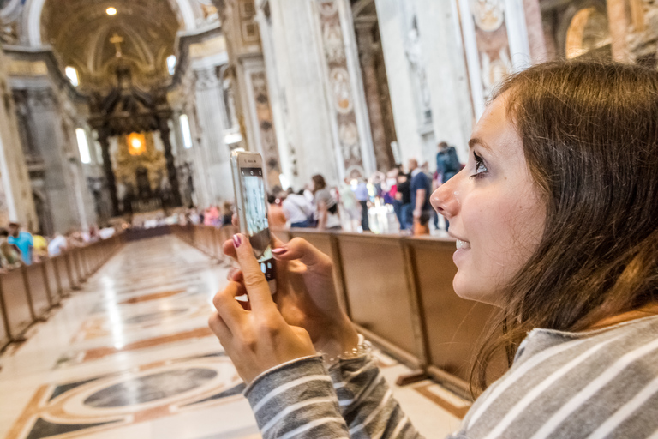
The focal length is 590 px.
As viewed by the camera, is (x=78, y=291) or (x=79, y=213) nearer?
(x=78, y=291)

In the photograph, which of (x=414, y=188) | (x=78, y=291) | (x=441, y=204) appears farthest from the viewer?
(x=78, y=291)

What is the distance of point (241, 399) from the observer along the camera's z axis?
14.5 ft

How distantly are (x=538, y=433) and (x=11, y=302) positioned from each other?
29.3ft

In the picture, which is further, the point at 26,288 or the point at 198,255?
the point at 198,255

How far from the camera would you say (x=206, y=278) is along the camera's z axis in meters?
11.9

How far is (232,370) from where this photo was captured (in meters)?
5.20

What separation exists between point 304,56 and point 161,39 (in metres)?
40.7

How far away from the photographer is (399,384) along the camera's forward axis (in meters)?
4.10

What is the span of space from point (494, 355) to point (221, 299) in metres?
0.48

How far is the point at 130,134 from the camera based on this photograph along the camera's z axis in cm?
5503

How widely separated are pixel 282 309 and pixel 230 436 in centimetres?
274

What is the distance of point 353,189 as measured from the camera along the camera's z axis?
13.6m

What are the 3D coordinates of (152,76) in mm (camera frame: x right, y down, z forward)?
(-16094, -12976, 54094)

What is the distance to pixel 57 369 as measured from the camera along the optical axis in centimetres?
611

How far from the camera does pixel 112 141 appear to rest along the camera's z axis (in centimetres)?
5472

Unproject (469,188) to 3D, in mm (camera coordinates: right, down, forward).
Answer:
(215, -48, 911)

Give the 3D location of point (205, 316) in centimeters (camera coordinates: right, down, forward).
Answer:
(-162, 127, 779)

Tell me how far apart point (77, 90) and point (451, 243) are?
51.7m

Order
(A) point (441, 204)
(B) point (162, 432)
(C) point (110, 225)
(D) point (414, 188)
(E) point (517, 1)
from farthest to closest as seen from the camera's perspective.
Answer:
(C) point (110, 225) → (D) point (414, 188) → (E) point (517, 1) → (B) point (162, 432) → (A) point (441, 204)

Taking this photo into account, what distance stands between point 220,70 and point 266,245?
116ft

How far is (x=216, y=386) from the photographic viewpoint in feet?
15.7

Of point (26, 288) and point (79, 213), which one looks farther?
point (79, 213)
